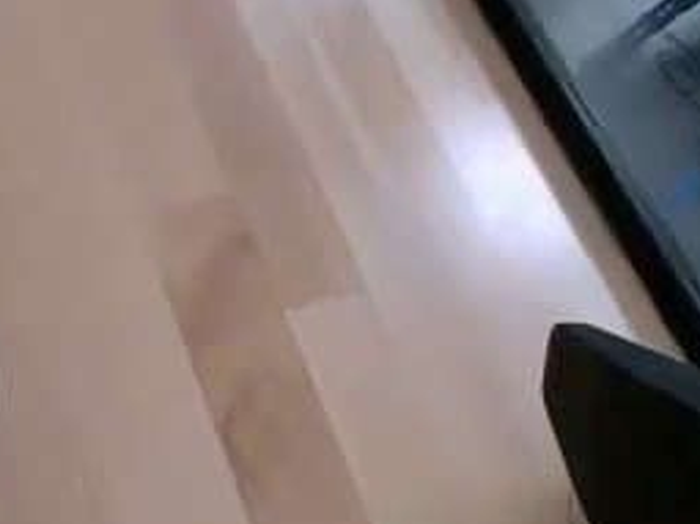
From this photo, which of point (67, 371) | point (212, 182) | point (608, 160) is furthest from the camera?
point (608, 160)

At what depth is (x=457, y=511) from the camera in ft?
1.123

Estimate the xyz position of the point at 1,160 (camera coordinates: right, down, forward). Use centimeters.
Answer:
(-11.9, -3.5, 28.9)

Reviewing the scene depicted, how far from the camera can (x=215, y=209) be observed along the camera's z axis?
339 mm

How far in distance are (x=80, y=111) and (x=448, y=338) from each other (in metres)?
0.178

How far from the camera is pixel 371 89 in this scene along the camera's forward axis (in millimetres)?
444

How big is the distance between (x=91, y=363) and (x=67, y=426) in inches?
0.92

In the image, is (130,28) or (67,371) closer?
(67,371)

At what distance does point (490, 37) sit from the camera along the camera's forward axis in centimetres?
54.6

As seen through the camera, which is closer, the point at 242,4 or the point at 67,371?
the point at 67,371

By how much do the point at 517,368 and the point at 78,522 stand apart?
0.714 feet

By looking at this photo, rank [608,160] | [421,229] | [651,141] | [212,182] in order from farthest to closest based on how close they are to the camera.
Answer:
[651,141] → [608,160] → [421,229] → [212,182]

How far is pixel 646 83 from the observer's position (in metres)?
3.122

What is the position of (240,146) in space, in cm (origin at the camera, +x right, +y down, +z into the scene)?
(-4.6, -4.8, 36.6)

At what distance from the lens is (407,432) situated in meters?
0.346

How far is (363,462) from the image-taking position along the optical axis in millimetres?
325

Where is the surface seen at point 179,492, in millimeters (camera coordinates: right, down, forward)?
(-53, 71, 273)

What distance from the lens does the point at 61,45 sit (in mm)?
332

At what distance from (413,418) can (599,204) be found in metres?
0.221

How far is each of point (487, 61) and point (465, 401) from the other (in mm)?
232

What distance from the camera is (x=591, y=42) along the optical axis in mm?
3063

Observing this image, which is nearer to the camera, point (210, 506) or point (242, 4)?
point (210, 506)

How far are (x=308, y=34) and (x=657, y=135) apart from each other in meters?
2.715
